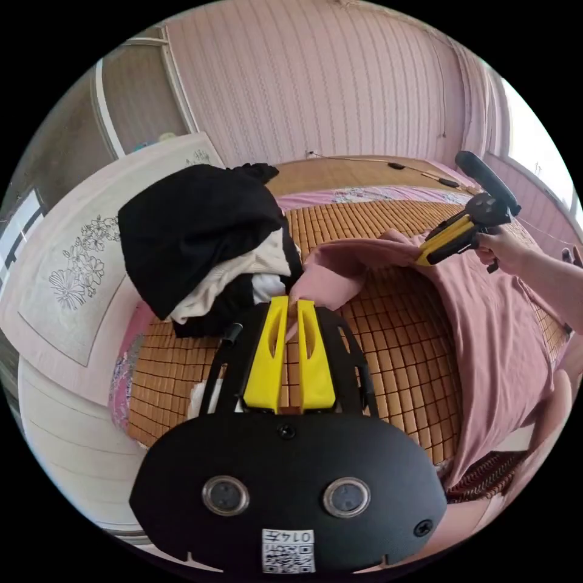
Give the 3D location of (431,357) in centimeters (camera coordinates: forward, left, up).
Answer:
(23.9, -24.7, -10.6)

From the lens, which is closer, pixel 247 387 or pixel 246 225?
pixel 247 387

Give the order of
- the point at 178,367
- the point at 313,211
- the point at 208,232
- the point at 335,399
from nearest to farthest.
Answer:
1. the point at 335,399
2. the point at 208,232
3. the point at 178,367
4. the point at 313,211

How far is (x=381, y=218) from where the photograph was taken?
47.5 cm

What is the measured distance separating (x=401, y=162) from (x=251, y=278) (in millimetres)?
1362

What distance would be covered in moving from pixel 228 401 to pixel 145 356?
496 mm

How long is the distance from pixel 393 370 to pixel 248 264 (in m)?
0.284

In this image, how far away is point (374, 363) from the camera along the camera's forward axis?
0.257 metres

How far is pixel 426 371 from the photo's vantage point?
0.230 metres

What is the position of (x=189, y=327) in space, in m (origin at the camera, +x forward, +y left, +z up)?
(0.266, 0.184, -0.050)

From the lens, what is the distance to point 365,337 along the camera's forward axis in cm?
28.4

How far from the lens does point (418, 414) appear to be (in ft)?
0.642

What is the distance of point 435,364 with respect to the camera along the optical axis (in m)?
0.230

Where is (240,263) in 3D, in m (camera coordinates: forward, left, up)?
(0.220, 0.072, 0.047)

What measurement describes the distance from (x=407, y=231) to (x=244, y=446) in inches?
22.79

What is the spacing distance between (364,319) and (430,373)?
16.0cm

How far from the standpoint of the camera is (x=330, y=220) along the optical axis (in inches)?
19.54

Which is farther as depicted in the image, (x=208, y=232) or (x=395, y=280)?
(x=395, y=280)

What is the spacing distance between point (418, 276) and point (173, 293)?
1.501ft

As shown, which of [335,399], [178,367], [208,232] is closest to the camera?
[335,399]

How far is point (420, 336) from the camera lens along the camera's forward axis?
0.864 ft

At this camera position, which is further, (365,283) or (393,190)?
(393,190)

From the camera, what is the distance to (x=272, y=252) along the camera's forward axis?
0.828ft
